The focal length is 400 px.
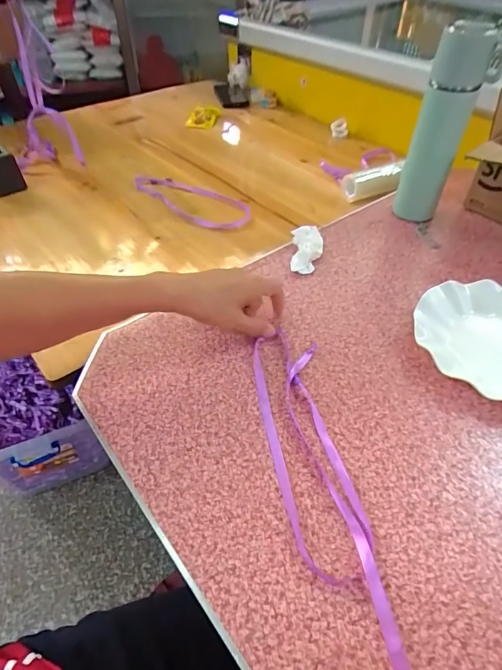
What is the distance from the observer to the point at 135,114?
44.62 inches

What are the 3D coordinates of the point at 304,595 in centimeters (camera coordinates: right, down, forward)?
(4.1, 20.0, 29.5)

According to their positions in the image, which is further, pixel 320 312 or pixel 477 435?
pixel 320 312

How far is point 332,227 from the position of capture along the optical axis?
65.6cm

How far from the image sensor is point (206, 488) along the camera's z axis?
0.354 metres

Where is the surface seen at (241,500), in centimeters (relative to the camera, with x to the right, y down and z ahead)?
(-0.9, 14.8, 34.7)

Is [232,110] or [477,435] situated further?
[232,110]

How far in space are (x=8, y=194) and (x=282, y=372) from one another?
67.5 centimetres

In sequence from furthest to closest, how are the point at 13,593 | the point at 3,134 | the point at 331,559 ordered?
the point at 3,134
the point at 13,593
the point at 331,559

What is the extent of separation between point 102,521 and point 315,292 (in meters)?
0.876

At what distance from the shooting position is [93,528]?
3.320 feet

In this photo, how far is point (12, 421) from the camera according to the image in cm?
105.8

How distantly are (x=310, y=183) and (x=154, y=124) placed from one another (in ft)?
1.579

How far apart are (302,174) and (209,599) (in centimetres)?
80.1

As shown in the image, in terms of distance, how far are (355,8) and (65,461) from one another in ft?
5.314

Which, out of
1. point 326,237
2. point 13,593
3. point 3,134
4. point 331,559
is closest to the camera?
point 331,559

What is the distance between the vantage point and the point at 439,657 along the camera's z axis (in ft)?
0.884

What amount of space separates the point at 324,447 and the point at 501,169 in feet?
1.675

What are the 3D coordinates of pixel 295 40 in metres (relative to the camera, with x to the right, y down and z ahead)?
(0.107, -0.720, 1.041)

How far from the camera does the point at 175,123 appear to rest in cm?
103.5

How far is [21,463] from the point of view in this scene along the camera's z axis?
896 millimetres

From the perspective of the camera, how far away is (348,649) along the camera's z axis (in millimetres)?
272
